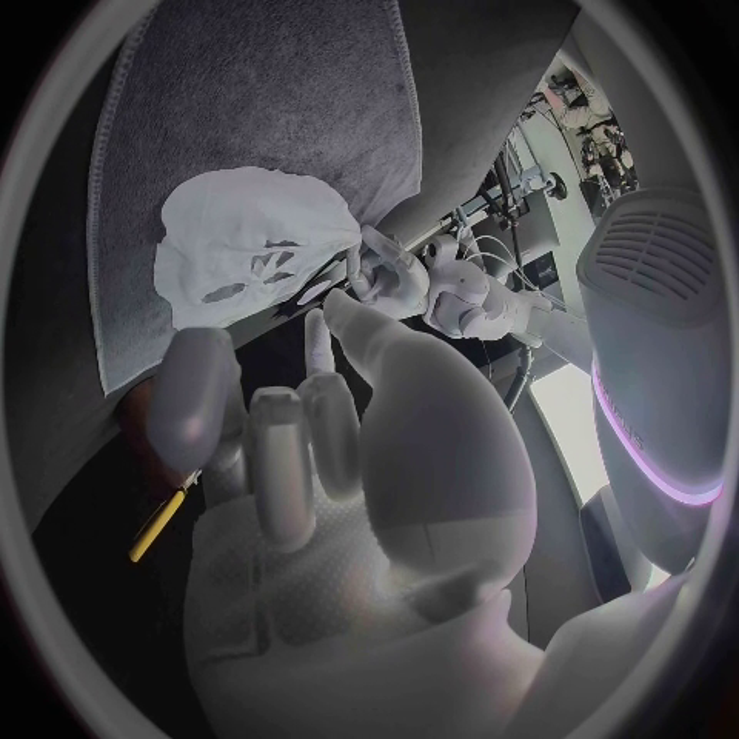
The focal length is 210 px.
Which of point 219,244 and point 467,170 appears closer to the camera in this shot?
point 219,244

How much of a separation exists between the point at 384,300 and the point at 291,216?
0.19 metres

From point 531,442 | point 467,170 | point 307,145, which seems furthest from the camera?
point 531,442

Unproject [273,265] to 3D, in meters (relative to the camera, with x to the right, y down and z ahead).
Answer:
(-0.104, -0.095, 0.214)

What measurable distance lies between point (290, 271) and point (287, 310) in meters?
0.23

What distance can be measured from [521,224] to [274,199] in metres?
1.38

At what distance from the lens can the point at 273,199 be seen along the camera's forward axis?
122 millimetres

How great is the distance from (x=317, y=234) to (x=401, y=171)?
0.11 metres

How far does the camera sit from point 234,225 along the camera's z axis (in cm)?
11.6

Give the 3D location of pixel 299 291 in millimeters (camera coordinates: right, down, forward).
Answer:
(-138, -133, 423)

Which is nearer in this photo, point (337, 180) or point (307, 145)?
point (307, 145)

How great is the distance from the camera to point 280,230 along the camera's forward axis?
16.5 centimetres

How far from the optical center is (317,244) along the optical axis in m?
0.24

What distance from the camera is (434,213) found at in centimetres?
47.0

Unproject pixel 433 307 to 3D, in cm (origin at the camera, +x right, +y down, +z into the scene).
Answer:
(11.9, -8.4, 33.5)

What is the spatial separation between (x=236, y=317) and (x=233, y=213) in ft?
0.65

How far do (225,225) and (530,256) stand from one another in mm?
1444

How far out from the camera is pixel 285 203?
0.14 meters

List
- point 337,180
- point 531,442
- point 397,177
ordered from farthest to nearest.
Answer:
point 531,442, point 397,177, point 337,180

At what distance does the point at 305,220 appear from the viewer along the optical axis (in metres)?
0.18

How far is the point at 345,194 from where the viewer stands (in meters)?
0.18

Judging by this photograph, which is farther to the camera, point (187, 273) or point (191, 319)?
point (191, 319)

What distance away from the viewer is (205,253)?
0.12 m
